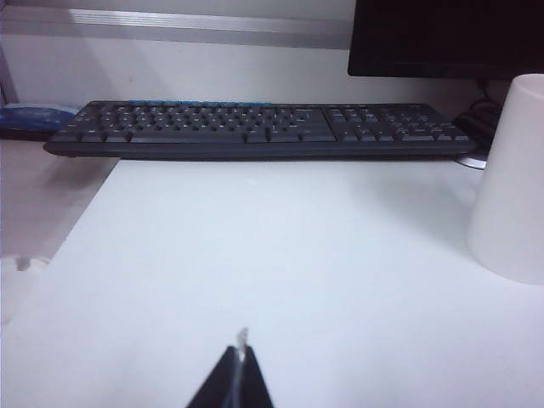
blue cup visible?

no

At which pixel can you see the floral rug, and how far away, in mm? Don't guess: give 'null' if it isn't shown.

null

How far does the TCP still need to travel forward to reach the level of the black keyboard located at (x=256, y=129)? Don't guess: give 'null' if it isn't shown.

342 millimeters

